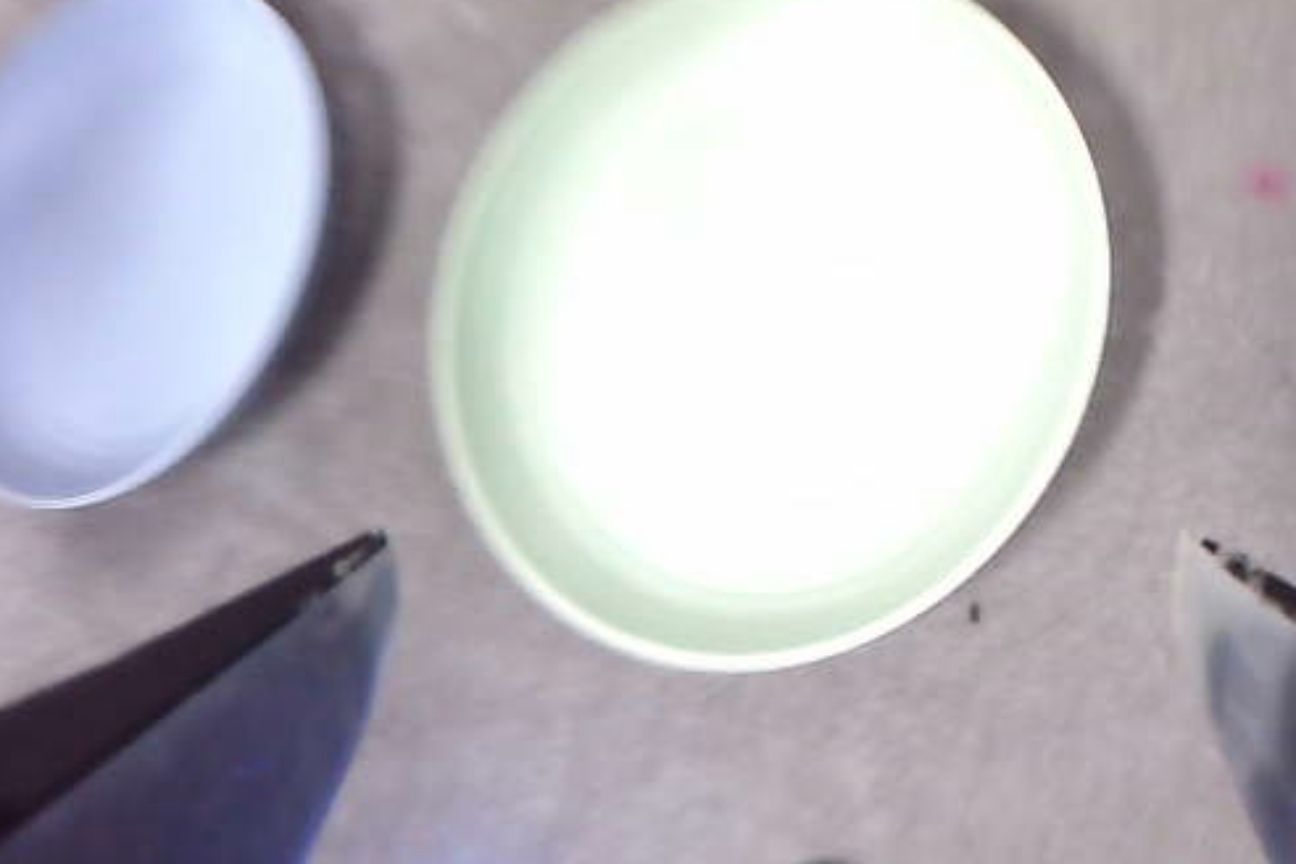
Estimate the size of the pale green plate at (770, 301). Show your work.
Actual size: about 20.5 cm
Edge pixels: (510, 567), (1026, 51)
Size in pixels = sqrt((1026 - 510)^2 + (567 - 51)^2) = 730 px
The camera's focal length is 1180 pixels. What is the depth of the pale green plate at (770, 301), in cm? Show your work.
Distance = focal length * actual size / size in pixels = 1180 * 20.5 / 730 = 33.1 cm
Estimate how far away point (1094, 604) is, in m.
0.299
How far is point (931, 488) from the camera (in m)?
0.320
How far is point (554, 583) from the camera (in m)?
0.345
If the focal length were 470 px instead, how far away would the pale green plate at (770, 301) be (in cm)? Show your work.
Distance = focal length * actual size / size in pixels = 470 * 20.5 / 730 = 13.2 cm
